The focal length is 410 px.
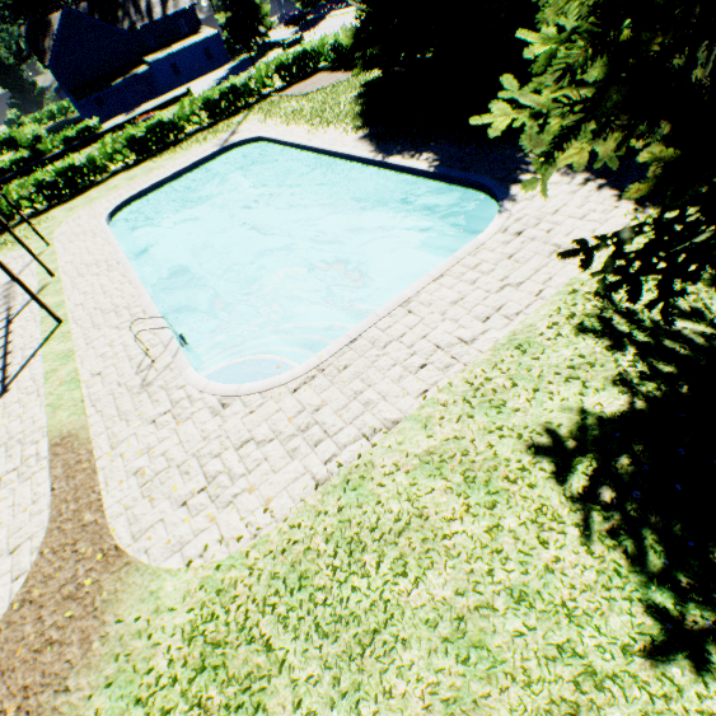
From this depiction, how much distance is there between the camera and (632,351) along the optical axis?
6.91m

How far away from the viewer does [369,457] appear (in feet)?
22.6

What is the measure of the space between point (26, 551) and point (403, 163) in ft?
48.9

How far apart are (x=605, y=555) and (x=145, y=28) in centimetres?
7150

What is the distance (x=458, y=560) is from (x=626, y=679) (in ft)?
6.25

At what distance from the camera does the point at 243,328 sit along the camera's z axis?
1345cm

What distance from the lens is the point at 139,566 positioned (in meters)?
6.68

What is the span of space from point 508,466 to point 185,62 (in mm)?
65172

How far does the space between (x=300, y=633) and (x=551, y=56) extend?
7950mm

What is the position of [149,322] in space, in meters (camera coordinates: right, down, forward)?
(-6.27, -1.09, 11.92)

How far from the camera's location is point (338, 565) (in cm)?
588

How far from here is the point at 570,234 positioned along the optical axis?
9.33 m

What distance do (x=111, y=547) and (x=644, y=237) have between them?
38.9 feet

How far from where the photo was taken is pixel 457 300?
888cm

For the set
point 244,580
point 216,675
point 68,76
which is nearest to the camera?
point 216,675

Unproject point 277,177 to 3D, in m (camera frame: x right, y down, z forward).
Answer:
(-4.96, -11.14, 24.36)

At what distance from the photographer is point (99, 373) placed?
35.5ft

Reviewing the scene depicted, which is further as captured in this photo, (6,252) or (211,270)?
(6,252)

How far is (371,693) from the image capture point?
4849 millimetres

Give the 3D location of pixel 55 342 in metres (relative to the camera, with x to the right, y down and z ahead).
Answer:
(-9.77, -0.51, 12.72)

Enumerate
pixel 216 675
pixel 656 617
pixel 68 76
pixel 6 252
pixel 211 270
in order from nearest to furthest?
1. pixel 656 617
2. pixel 216 675
3. pixel 211 270
4. pixel 6 252
5. pixel 68 76

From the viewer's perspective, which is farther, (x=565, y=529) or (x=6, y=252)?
(x=6, y=252)

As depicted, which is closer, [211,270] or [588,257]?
[588,257]
